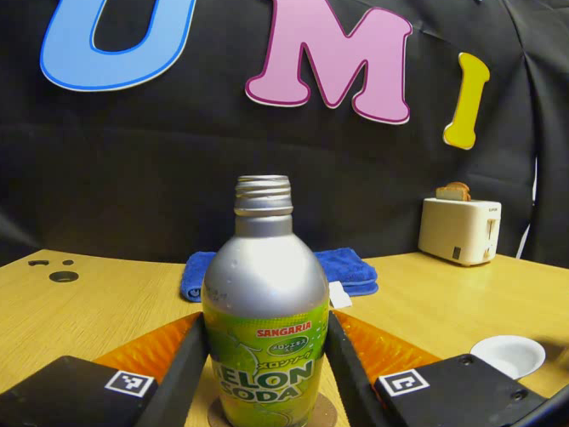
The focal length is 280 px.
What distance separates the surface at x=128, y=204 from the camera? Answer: 42.5 centimetres
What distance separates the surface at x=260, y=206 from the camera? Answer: 11.2 centimetres
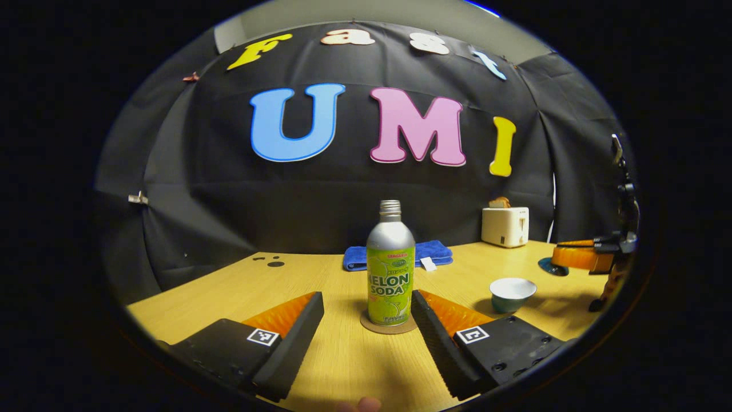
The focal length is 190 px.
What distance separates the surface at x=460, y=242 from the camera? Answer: 66.6 centimetres
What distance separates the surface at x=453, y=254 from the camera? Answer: 57.3 centimetres
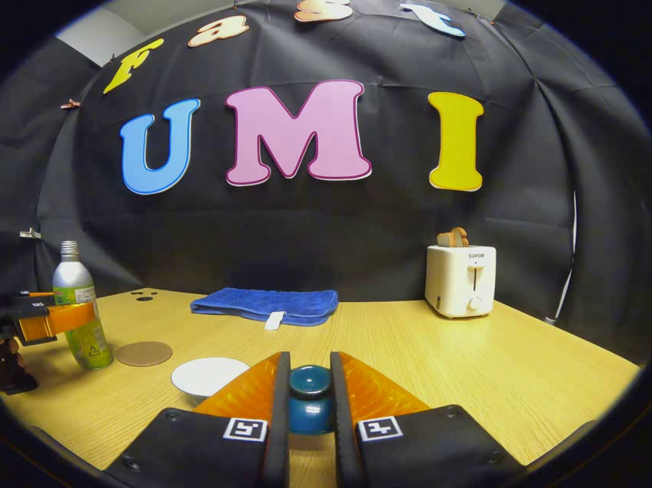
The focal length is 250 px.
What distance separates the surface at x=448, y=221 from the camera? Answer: 59.1 centimetres
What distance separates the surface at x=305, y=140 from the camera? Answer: 58.5 centimetres
